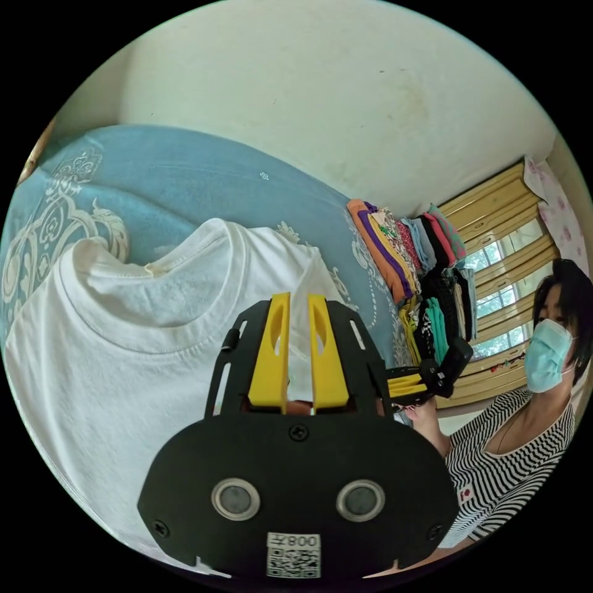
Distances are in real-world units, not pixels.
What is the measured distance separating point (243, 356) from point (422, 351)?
3.065 feet

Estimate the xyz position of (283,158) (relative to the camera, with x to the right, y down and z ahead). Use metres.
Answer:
(-0.064, -0.538, 0.524)

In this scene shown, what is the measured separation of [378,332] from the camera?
1.927 ft

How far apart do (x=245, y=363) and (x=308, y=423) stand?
0.128 feet

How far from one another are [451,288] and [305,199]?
126.9 cm

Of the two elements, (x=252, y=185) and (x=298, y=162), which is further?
(x=298, y=162)

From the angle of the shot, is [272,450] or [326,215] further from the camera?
[326,215]

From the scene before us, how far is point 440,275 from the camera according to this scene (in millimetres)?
1148

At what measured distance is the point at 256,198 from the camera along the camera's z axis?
373 mm

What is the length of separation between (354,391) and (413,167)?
1202mm

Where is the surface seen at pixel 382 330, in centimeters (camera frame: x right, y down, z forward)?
(31.5, 11.5, 61.1)

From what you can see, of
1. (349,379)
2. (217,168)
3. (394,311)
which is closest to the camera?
(349,379)

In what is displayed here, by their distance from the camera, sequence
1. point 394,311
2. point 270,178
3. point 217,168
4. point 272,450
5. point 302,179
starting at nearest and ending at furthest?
point 272,450, point 217,168, point 270,178, point 302,179, point 394,311

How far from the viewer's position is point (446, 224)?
100.8 cm

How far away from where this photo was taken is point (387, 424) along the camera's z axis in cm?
4.7

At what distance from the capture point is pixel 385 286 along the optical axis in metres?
0.780

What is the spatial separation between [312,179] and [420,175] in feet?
2.527

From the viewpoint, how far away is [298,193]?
1.715ft

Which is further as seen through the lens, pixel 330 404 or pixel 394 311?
pixel 394 311

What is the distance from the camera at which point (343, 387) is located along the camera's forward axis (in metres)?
0.066

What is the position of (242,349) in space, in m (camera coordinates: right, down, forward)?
(-0.028, 0.024, 0.080)

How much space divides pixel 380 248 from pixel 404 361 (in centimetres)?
53.6

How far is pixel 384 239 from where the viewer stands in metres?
0.733
